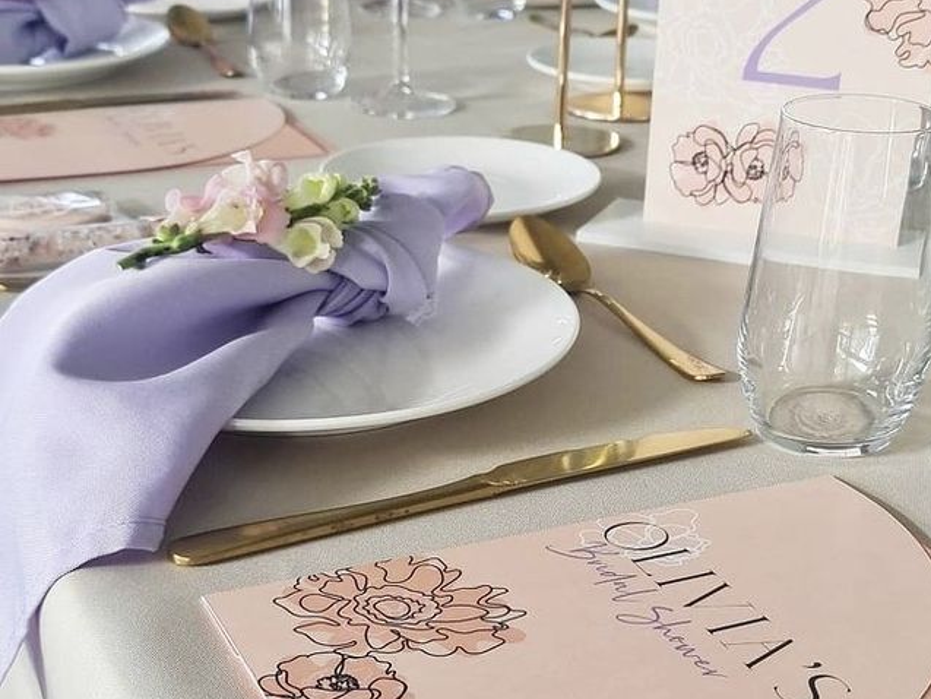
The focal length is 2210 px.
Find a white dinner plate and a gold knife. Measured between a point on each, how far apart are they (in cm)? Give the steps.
White dinner plate: at (423, 354), depth ~ 85.4 cm
Gold knife: at (440, 495), depth ~ 76.9 cm
Difference in the image plane ~ 4.1 cm
Depth difference = 85.4 - 76.9 = 8.5 cm
Total distance = sqrt(difference in the image plane**2 + depth difference**2) = sqrt(4.1**2 + 8.5**2) = 9.4 cm
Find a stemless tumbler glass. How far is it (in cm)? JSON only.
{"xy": [842, 271], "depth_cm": 79.2}
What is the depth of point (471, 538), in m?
0.750
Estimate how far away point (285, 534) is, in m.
0.743
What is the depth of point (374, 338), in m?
0.865
